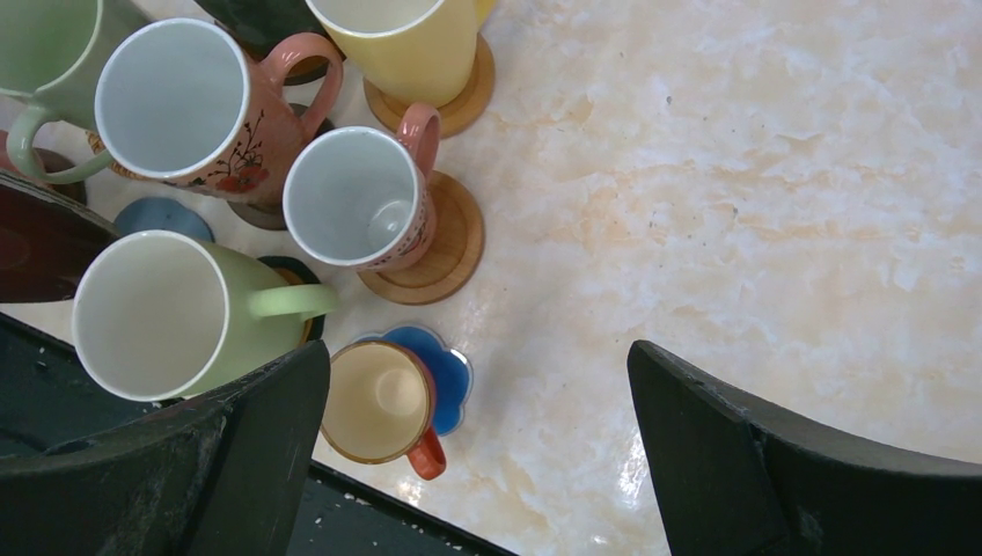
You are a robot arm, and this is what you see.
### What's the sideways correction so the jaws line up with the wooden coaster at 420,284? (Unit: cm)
left by 4.1

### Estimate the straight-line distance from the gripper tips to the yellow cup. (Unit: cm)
16.7

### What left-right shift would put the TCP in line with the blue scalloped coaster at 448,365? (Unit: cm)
left by 2.3

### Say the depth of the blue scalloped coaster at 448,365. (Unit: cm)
31.9

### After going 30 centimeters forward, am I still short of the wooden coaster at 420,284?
No

